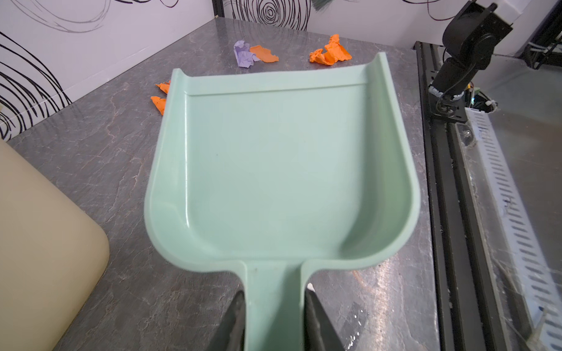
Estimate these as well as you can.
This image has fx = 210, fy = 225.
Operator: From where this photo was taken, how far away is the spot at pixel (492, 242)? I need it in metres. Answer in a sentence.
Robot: From the lens, the spot at pixel (492, 242) is about 0.274 m away.
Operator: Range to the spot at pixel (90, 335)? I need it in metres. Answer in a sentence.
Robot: From the look of it, the spot at pixel (90, 335) is 0.200 m from the camera.
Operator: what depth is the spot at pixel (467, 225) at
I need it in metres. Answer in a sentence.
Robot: Looking through the camera, the spot at pixel (467, 225) is about 0.294 m away.
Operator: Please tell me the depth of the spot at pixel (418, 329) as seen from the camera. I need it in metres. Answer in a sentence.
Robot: The spot at pixel (418, 329) is at a depth of 0.215 m.
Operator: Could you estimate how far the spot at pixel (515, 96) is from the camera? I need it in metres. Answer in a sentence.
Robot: The distance from the camera to the spot at pixel (515, 96) is 0.505 m.
